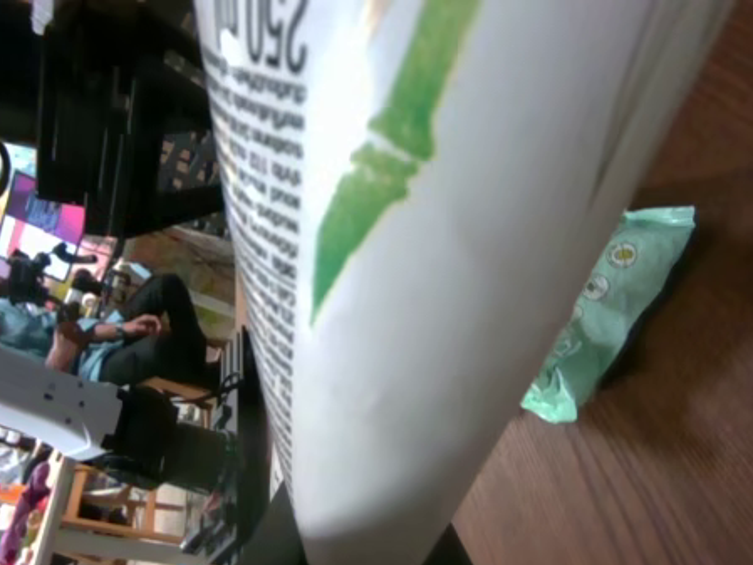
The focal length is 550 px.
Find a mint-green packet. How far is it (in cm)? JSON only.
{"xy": [643, 252], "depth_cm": 25.2}
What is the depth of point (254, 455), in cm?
57.4
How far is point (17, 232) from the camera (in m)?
2.343
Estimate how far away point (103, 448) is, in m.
0.489
